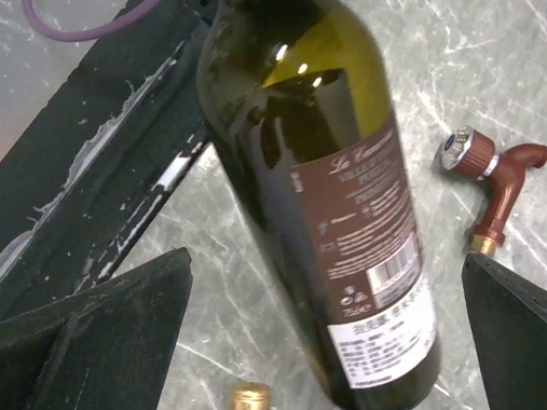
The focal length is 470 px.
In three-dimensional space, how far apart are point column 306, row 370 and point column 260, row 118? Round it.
27 cm.
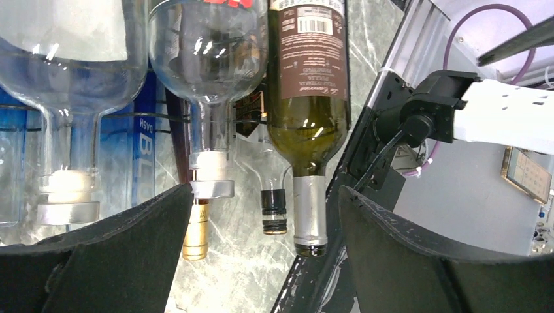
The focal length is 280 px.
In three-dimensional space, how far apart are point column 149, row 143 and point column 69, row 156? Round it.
12 cm.
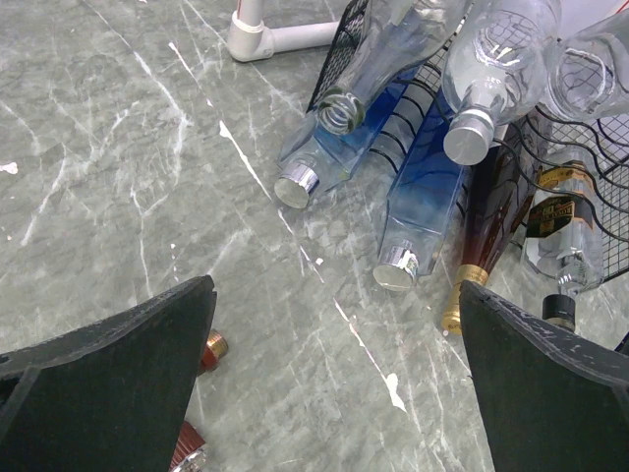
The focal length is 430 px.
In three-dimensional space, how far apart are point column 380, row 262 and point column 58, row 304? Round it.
24 cm.
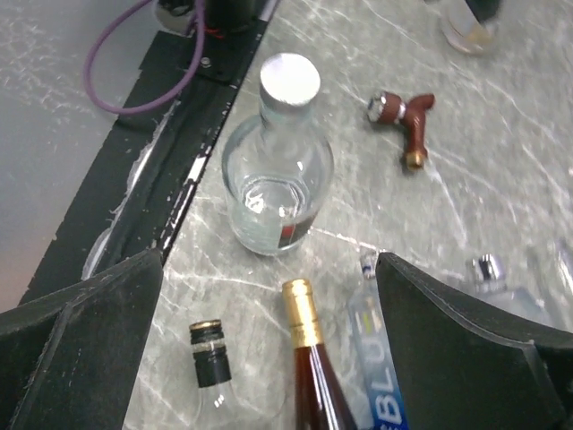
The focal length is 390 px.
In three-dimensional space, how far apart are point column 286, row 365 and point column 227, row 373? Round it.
8 cm.
